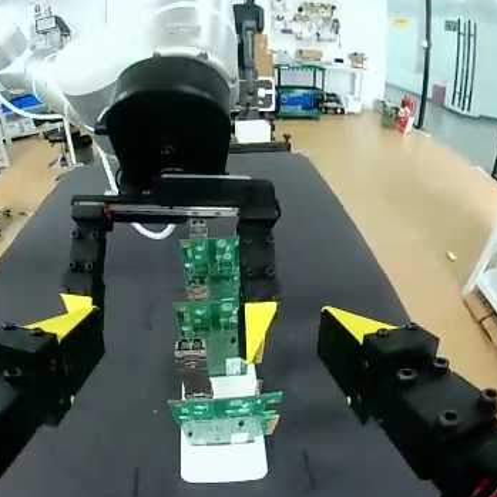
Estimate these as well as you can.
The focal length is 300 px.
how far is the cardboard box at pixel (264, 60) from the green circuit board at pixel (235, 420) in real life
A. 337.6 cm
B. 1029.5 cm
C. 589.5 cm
A
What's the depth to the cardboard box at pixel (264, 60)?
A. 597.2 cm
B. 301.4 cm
B
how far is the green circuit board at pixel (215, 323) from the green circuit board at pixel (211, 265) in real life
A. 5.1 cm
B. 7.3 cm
B
